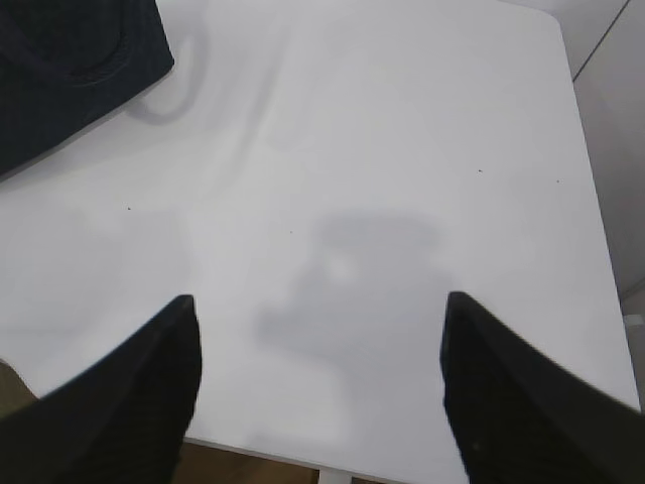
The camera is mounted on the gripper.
Aiming the tool tip at the bag located at <72, 59> without moving forward requires 167 millimetres left and 34 millimetres up.
For the fingertips to be even with the bag located at <72, 59>, the arm must advance 267 millimetres.
